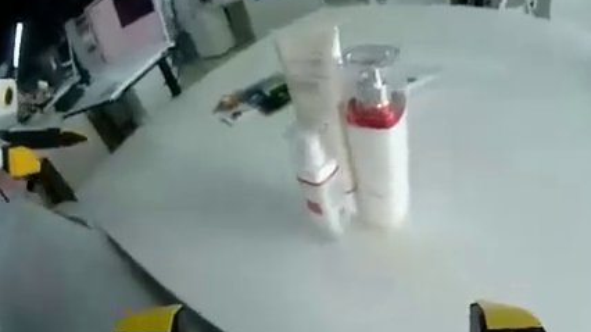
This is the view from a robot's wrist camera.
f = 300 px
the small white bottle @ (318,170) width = 3.5 cm
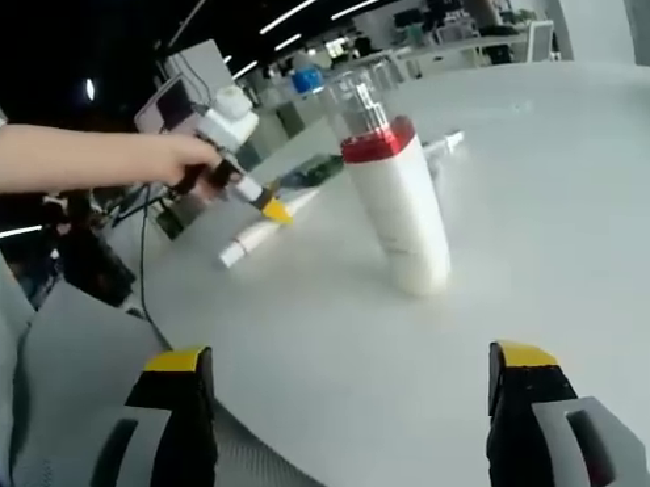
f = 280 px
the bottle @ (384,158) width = 4.4 cm
